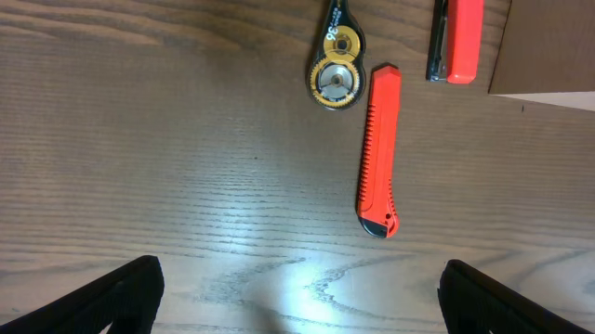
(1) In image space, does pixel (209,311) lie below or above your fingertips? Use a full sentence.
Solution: In the picture, pixel (209,311) is below the fingertips.
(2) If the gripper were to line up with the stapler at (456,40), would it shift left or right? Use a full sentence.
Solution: To center on the stapler at (456,40), the arm must translate right.
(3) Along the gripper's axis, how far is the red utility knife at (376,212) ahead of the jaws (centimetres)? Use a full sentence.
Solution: Along the tool axis, the red utility knife at (376,212) sits beyond the tool tip by 15.0 cm.
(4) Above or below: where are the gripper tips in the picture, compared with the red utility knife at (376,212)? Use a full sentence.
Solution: In the picture, the gripper tips are below the red utility knife at (376,212).
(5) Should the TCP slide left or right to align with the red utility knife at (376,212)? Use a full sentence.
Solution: To reach the red utility knife at (376,212), the hand has to go right.
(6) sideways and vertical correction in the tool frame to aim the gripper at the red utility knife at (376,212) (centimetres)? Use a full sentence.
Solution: The sideways and vertical offset from the gripper's axis to the red utility knife at (376,212) is 6.8 cm right and 8.0 cm down.
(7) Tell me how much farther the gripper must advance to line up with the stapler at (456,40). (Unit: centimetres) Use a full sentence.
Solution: The gripper's remaining advance to be level with the stapler at (456,40) is 16.5 cm.
